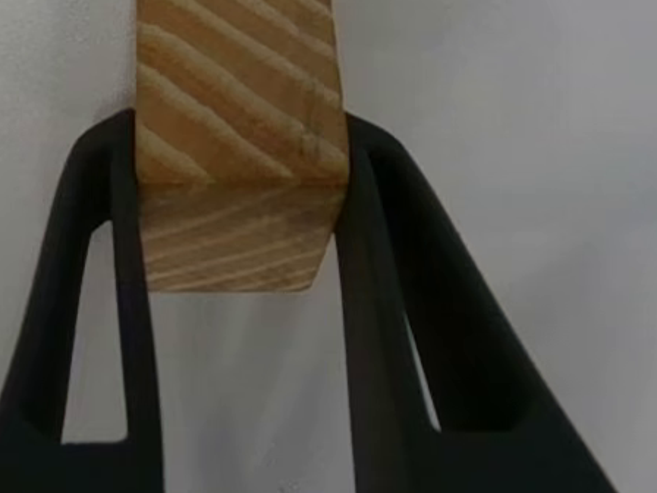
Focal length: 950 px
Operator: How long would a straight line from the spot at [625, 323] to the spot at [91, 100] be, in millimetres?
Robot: I'd say 88 mm.
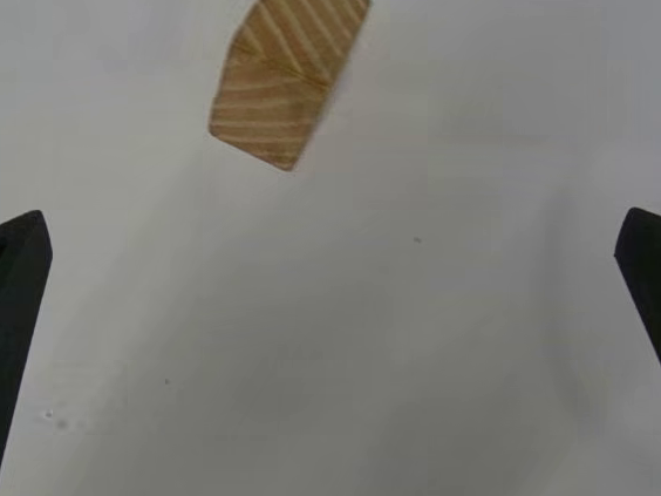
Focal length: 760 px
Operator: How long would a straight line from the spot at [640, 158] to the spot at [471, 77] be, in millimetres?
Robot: I'd say 49 mm.
